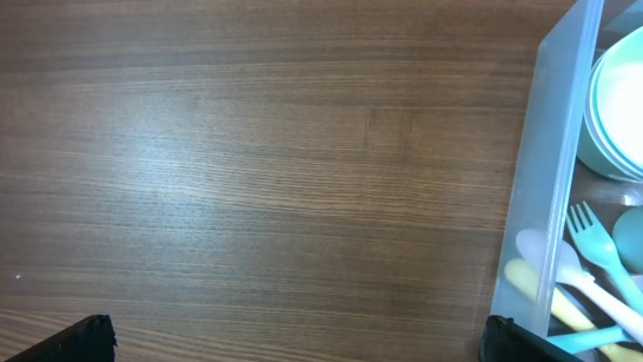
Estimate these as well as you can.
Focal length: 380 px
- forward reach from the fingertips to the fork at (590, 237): 19.8 cm.
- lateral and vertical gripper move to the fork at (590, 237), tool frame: Right 24.1 cm / down 9.5 cm.
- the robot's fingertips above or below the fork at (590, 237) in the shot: Below.
